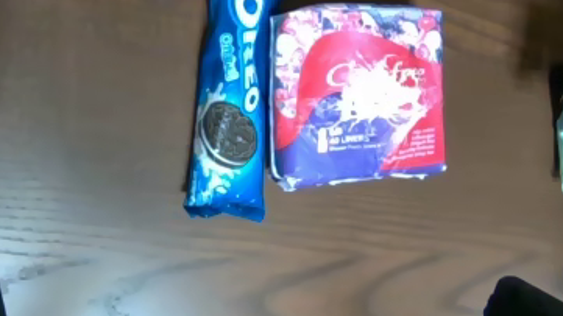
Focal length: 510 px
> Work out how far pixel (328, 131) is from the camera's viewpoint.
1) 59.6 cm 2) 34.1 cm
2)
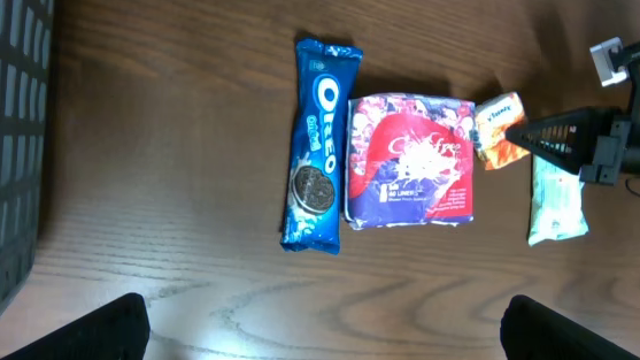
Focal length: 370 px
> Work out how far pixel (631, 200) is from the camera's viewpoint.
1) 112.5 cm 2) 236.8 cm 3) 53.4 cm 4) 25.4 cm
3)
